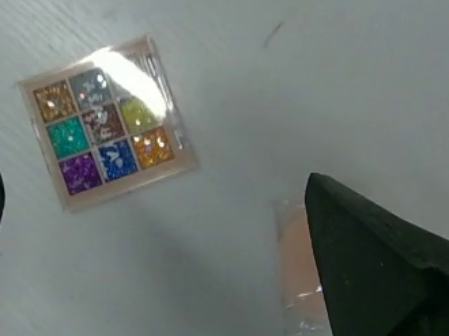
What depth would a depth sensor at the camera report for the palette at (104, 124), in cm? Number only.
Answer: 27.4
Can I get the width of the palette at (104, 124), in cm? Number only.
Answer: 7.1
